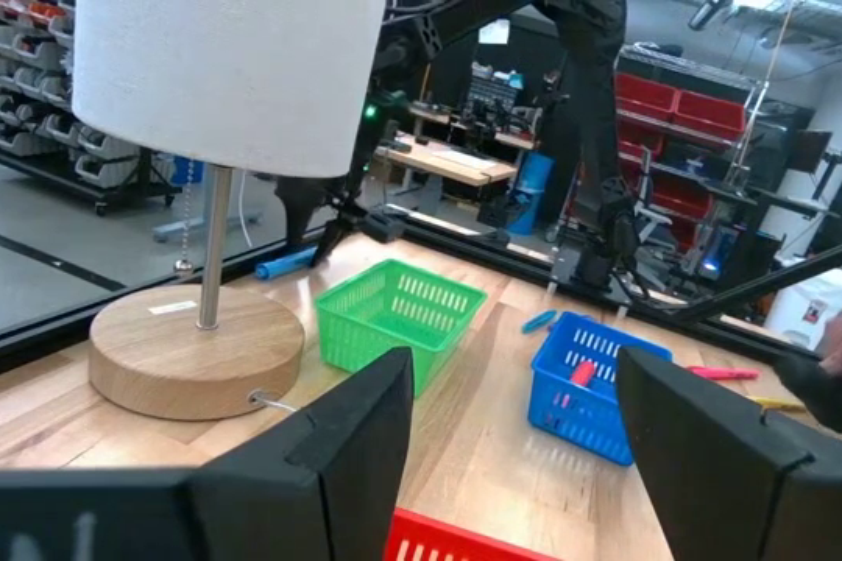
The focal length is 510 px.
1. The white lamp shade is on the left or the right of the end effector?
Left
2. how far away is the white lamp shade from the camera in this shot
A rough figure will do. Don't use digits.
Two hundred sixty-one millimetres
